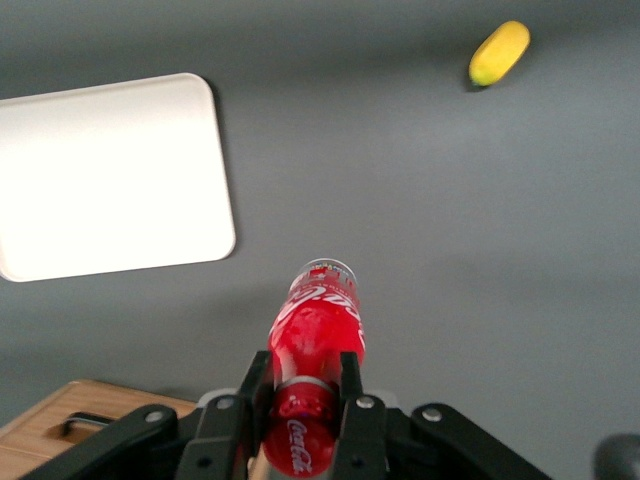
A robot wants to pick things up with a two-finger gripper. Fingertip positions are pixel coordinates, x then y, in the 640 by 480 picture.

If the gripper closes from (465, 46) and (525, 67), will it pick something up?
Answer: Yes

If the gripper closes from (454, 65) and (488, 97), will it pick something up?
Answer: No

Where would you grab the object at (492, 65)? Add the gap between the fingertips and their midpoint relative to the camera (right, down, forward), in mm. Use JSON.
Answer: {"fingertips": [[477, 38], [513, 72]], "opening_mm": 65, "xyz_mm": [220, -238, 490]}

